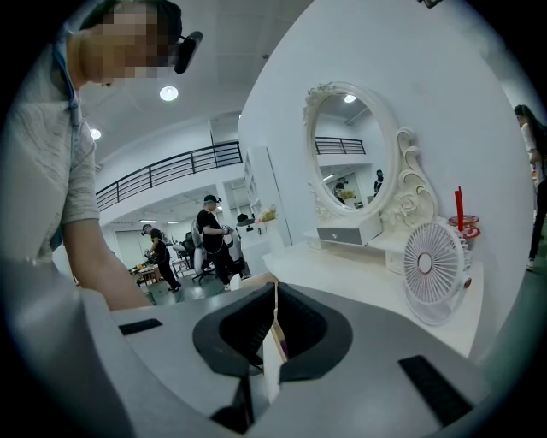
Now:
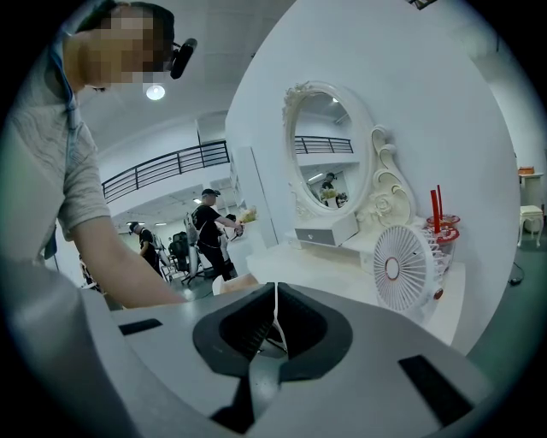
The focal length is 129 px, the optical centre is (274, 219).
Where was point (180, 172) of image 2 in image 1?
[194, 172]
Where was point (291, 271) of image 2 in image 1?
[311, 271]
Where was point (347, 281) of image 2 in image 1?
[373, 280]
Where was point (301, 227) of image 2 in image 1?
[324, 226]
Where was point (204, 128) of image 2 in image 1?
[217, 129]
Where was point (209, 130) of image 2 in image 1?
[222, 131]
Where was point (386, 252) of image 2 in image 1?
[418, 248]
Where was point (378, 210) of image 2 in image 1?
[403, 210]
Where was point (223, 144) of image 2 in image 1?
[236, 144]
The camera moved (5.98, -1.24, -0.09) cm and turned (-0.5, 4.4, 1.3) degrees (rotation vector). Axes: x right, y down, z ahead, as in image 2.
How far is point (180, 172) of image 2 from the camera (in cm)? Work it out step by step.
Match in image 1: (194, 172)
Lens distortion: too large to triangulate
Depth by eye: about 317.9 cm
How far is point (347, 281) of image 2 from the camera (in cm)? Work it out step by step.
Match in image 1: (373, 280)
Lens distortion: too large to triangulate
Depth by eye: about 33.9 cm
